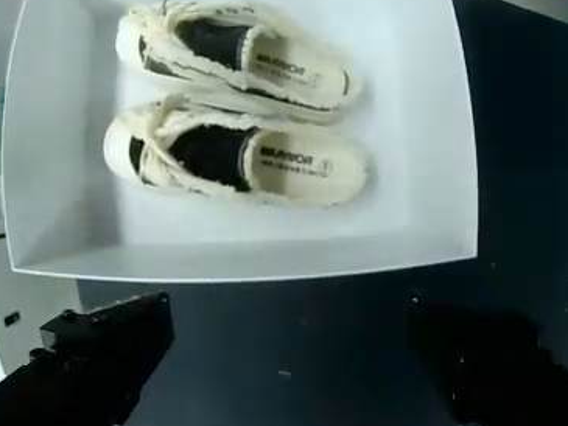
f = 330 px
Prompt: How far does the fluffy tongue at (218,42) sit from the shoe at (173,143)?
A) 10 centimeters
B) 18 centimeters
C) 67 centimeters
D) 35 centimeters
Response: A) 10 centimeters

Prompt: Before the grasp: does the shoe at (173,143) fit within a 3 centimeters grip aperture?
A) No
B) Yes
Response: A) No

